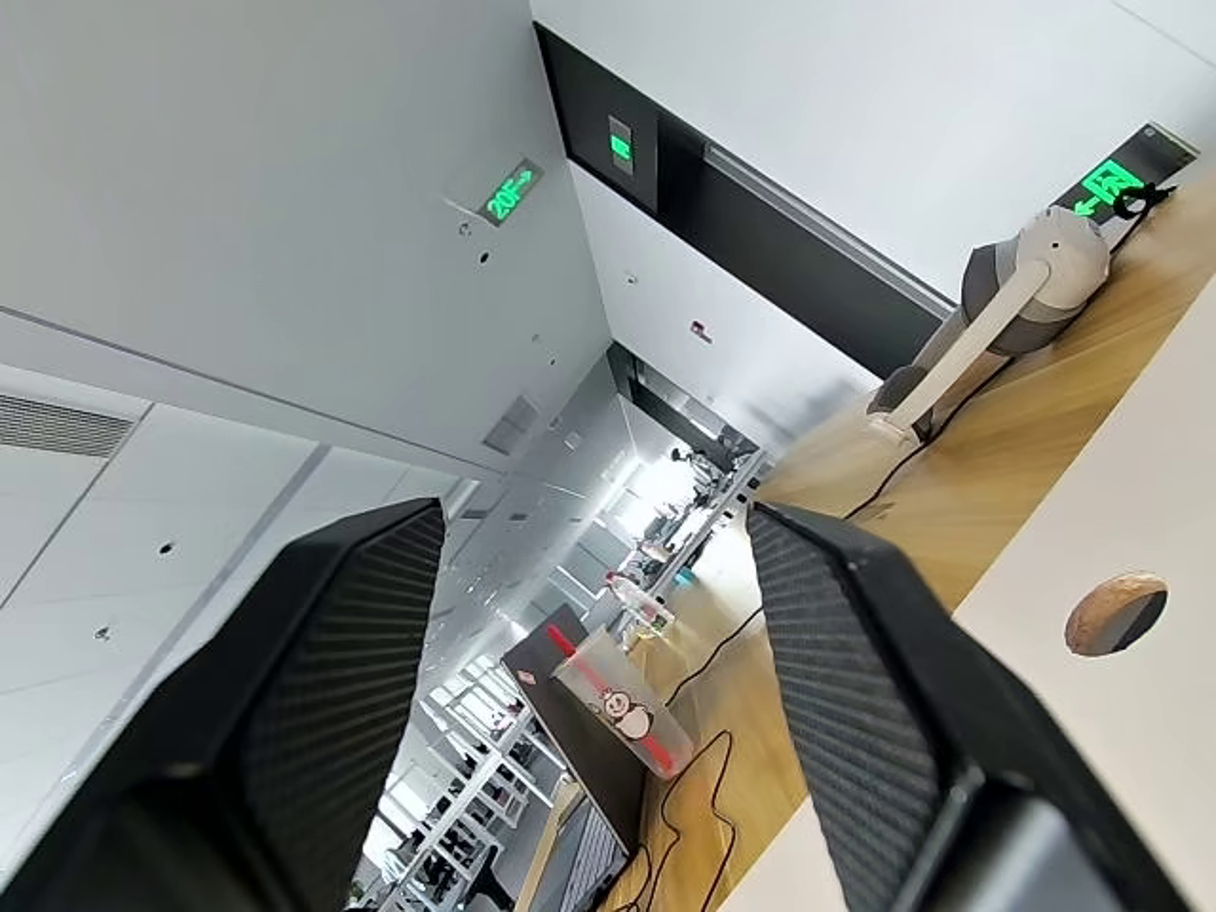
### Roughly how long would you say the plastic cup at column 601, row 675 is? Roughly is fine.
About 18 cm.

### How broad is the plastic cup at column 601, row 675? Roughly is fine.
About 6 cm.

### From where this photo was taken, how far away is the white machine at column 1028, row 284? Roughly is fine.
About 55 cm.

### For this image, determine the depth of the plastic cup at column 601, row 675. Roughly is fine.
About 66 cm.

